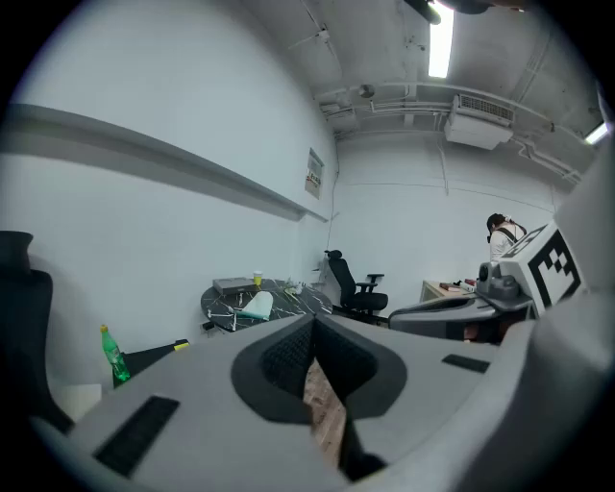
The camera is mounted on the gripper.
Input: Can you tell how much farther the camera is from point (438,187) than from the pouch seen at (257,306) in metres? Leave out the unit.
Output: 0.99
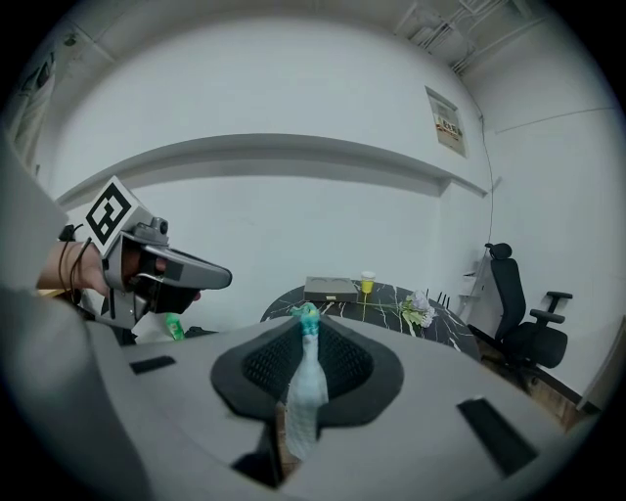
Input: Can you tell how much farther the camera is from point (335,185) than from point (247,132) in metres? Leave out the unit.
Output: 0.26
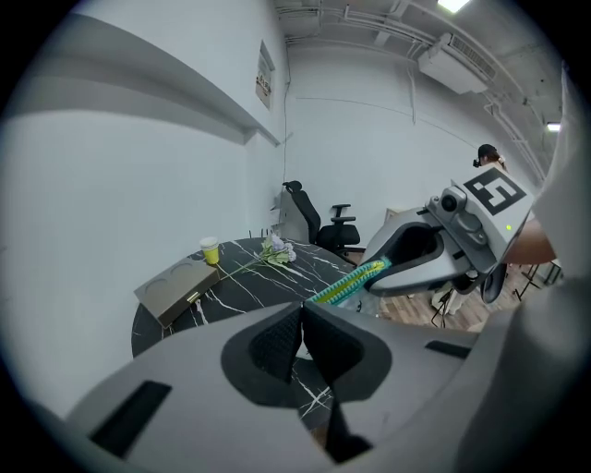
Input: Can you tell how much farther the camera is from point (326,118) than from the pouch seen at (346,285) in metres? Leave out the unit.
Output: 1.31
